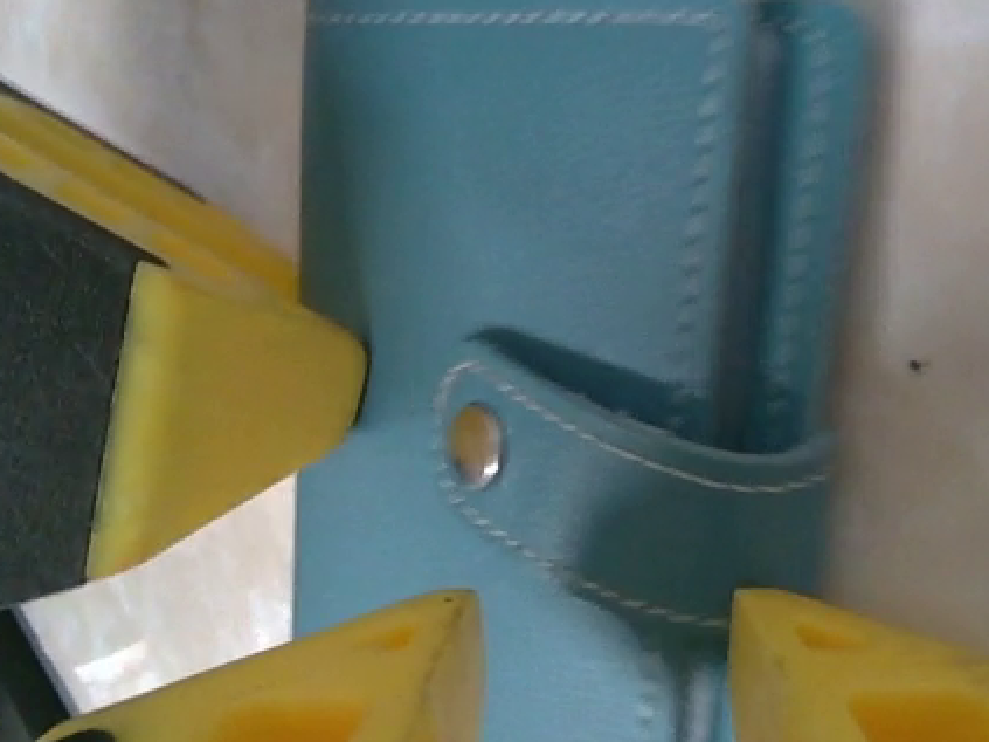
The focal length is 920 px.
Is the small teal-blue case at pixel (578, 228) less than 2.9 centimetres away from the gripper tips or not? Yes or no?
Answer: No
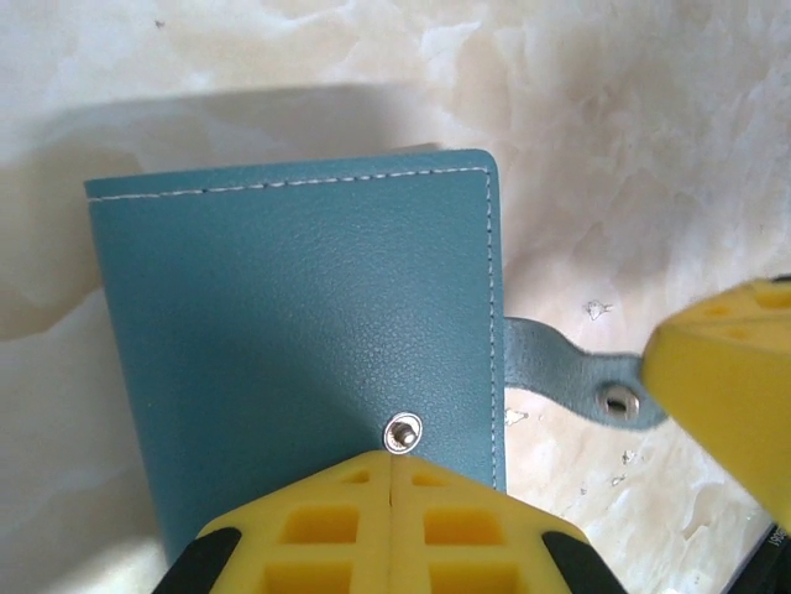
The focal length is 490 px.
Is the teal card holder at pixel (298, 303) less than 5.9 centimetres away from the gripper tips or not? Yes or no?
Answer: Yes
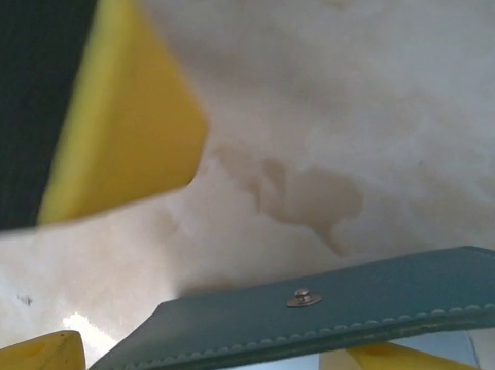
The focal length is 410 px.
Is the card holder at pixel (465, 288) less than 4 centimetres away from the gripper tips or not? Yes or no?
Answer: No
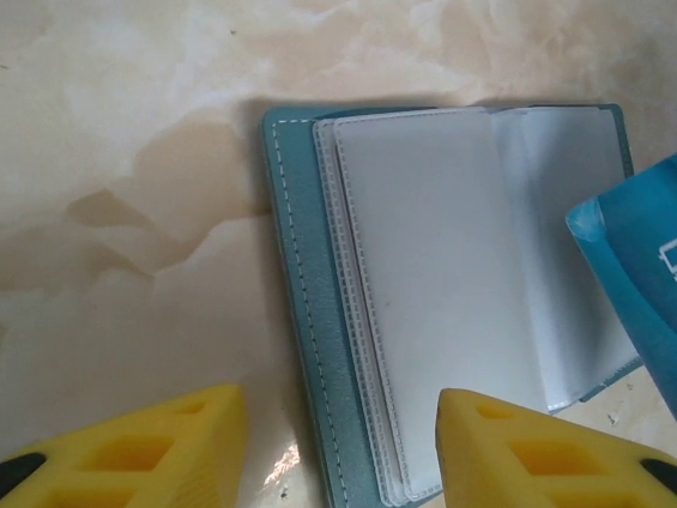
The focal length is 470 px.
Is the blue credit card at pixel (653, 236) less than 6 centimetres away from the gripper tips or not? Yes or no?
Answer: No
